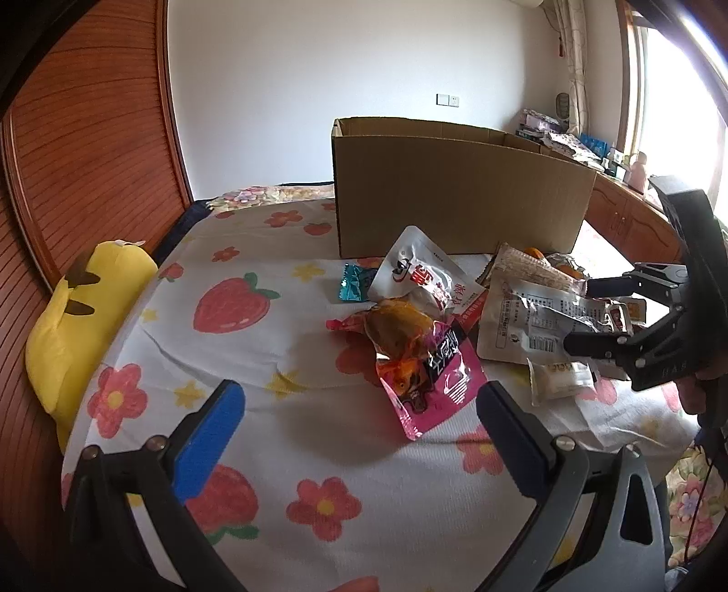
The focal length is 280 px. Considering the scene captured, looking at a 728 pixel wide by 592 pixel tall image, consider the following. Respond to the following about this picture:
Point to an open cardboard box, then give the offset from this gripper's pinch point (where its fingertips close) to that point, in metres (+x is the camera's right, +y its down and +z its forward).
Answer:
(460,191), offset (0.092, -0.137, 0.105)

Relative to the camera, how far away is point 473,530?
0.319ft

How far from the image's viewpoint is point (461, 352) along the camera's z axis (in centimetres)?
17.1

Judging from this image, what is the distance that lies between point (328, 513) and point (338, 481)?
20mm

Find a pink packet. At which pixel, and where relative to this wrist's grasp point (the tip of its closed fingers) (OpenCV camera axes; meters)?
(427, 369), offset (0.038, 0.004, 0.022)

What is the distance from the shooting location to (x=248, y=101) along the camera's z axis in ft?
4.64

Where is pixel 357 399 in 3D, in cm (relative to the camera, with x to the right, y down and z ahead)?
(-0.2, 5.9, 16.4)

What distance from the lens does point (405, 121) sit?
1.238ft

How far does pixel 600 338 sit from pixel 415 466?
0.14 metres

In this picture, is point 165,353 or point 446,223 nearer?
point 165,353

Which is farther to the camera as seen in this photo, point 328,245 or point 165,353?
point 328,245

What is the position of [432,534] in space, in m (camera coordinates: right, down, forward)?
(0.035, 0.114, 0.099)

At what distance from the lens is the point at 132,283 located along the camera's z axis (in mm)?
377

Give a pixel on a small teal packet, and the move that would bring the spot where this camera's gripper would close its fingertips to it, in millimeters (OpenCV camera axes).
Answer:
(355, 283), offset (-5, -51, 104)

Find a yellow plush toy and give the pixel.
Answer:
(77, 318)

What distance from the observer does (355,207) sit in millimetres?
243

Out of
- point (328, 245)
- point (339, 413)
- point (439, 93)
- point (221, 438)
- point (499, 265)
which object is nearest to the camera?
point (221, 438)

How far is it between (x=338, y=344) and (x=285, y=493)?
10.8 cm

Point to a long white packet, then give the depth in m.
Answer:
(523,323), 0.173 m

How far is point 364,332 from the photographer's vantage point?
0.612ft

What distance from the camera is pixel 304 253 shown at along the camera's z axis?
0.29 m

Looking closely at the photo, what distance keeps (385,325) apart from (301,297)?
0.324ft

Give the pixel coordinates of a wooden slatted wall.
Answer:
(82, 136)
